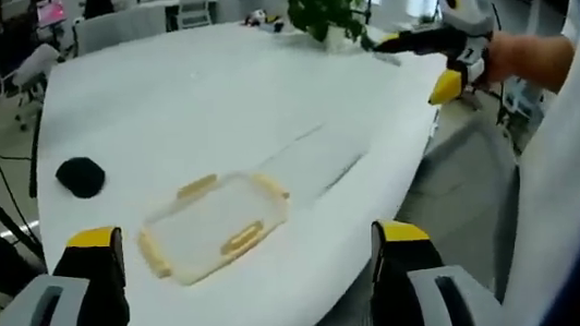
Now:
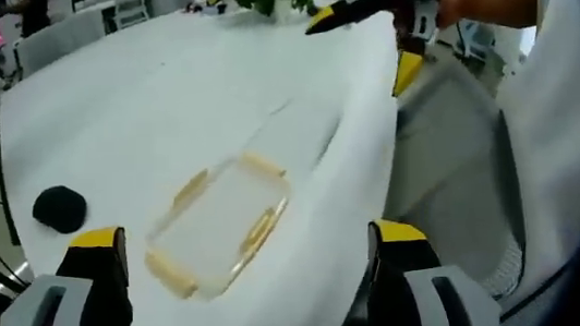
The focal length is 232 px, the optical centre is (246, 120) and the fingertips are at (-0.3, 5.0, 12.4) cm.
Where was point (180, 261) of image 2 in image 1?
[165, 248]
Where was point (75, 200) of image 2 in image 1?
[96, 172]
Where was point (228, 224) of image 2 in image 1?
[219, 227]
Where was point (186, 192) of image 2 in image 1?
[192, 190]
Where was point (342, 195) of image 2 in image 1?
[339, 227]
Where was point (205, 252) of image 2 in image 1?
[191, 245]
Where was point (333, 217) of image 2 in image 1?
[321, 245]
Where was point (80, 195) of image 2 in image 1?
[101, 169]
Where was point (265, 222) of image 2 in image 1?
[251, 233]
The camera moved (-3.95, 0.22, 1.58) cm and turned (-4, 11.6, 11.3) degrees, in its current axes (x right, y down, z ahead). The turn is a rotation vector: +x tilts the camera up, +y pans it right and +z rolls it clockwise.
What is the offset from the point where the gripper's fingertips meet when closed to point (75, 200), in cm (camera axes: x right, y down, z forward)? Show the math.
Same point in image 1: (96, 172)
Lens distortion: too large to triangulate
Estimated depth ≈ 23.6 cm
Right of the camera ≈ -23.1 cm
Down from the camera ≈ 10.7 cm
Offset = (right, down, depth) − fingertips = (-23.1, 10.7, 23.6) − (-0.3, 5.0, 12.4) = (-22.8, 5.7, 11.2) cm
Would closing now pinch that exact spot? no
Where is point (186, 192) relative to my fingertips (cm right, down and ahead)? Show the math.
Same point in image 1: (192, 190)
Lens distortion: small
Corrected for the turn = (192, 190) rotated by (4, -11.6, -11.3) degrees = (156, 191)
Disparity in x = 156 − 186 = -30 px
Pixels from centre = 156 − 246 = -90 px
Depth = (focal length × move right − pixels from centre × move ahead) / disparity = (232 × (-3.95) − (-90) × 1.58) / (-30) = (-916.4 − (-142.2)) / (-30) = -774.2 / (-30) = 25.8 cm
Right of the camera ≈ -7.1 cm
Down from the camera ≈ 8.4 cm
Offset = (right, down, depth) − fingertips = (-7.1, 8.4, 25.8) − (-0.3, 5.0, 12.4) = (-6.8, 3.4, 13.4) cm
Would closing now pinch that exact spot? no
